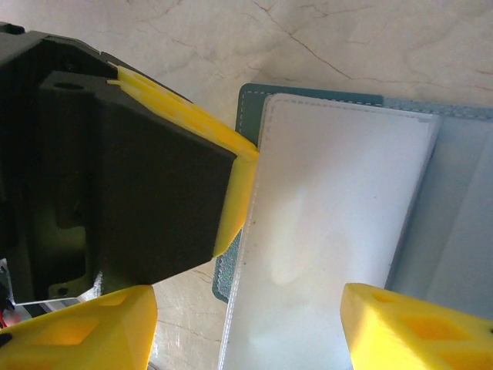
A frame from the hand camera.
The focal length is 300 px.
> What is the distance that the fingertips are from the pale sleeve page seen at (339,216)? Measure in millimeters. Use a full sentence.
The distance separating the pale sleeve page seen at (339,216) from the fingertips is 47 mm.
